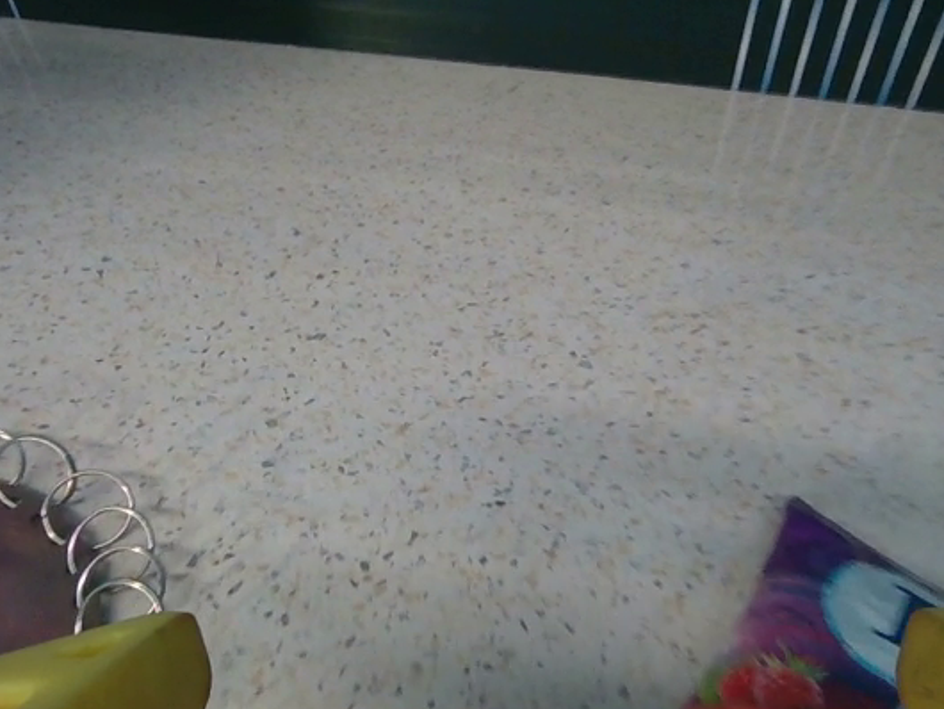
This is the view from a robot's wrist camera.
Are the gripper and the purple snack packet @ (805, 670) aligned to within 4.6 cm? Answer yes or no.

no

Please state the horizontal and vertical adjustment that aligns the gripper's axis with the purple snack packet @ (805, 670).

right 5.5 cm and down 4.8 cm

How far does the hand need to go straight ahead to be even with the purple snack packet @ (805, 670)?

approx. 3.9 cm

